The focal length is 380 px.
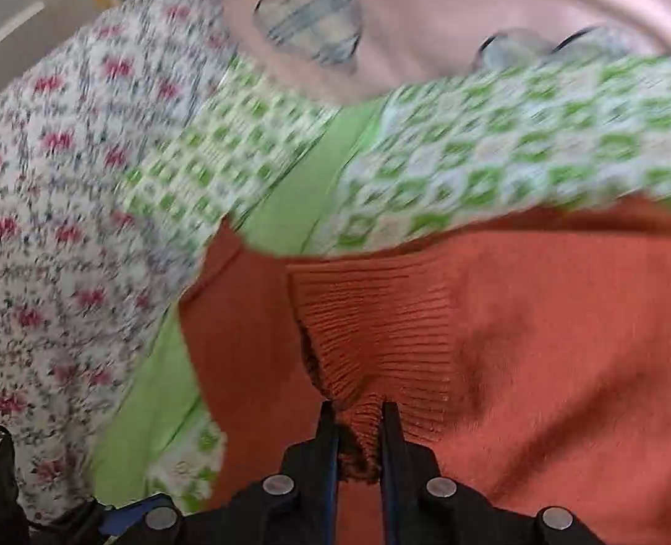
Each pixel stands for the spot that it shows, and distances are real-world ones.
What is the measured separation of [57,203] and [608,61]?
0.72m

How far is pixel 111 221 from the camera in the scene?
543mm

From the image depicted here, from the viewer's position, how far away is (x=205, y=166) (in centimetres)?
58.5

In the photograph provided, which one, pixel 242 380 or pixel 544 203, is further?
pixel 242 380

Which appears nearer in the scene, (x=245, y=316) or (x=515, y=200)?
(x=515, y=200)

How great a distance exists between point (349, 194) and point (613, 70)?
1.068 ft

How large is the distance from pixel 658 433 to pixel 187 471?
0.36 metres

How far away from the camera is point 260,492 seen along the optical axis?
0.07m

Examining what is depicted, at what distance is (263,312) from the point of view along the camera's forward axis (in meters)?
0.38

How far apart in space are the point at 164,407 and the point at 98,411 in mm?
180

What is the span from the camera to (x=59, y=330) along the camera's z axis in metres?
0.47

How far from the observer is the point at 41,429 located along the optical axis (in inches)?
14.81

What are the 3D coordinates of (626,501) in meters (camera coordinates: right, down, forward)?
(0.115, 0.087, 0.096)

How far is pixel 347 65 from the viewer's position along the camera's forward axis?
53.5 cm

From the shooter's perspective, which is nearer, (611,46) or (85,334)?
(611,46)

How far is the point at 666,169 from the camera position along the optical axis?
0.630ft

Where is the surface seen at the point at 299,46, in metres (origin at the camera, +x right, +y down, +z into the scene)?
(-0.064, -0.375, 0.549)

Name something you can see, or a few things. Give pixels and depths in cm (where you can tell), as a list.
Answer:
- green checked blanket (576, 155): 25.6 cm
- orange sweater (638, 372)
- flowered sheet (7, 254)
